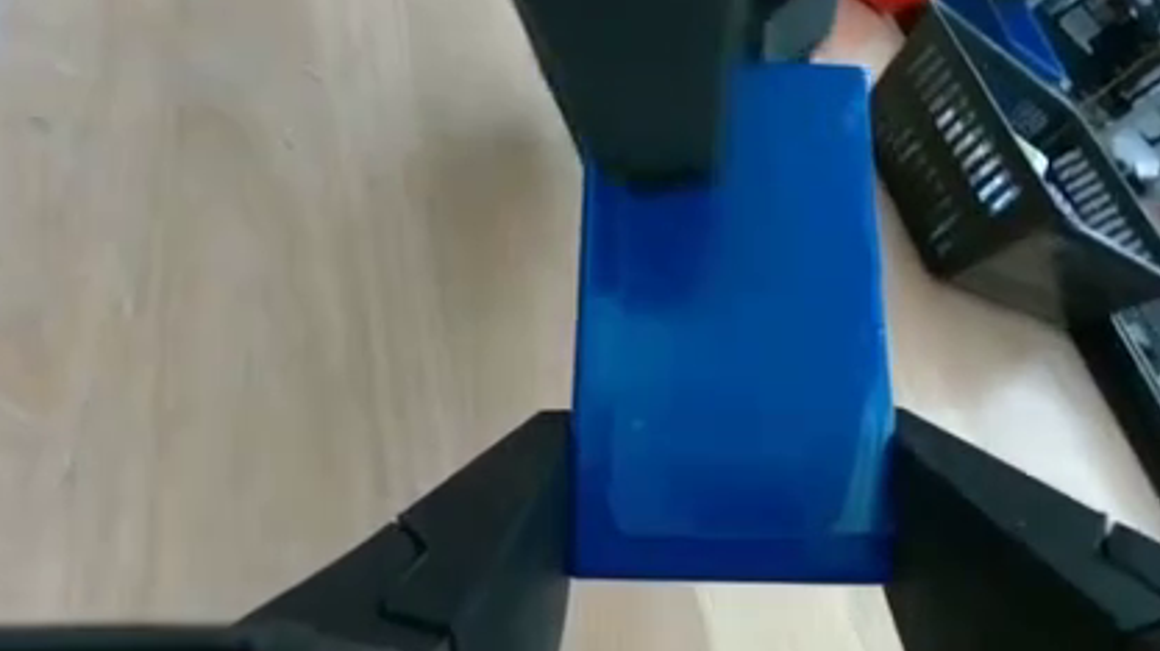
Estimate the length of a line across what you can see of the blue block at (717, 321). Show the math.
Real span ≈ 3.3 cm
Endpoints: (581, 319), (884, 324)
Span in the image = √((884 − 581)² + (324 − 319)²) = 303 px
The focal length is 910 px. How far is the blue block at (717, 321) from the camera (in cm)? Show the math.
Depth = focal length × real span / span in the image = 910 × 3.3 / 303 = 9.9 cm
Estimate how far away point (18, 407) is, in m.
0.106
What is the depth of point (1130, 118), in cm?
441.9
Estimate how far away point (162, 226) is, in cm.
13.2
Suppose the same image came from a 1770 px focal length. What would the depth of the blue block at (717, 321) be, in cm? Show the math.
Depth = focal length × real span / span in the image = 1770 × 3.3 / 303 = 19.3 cm
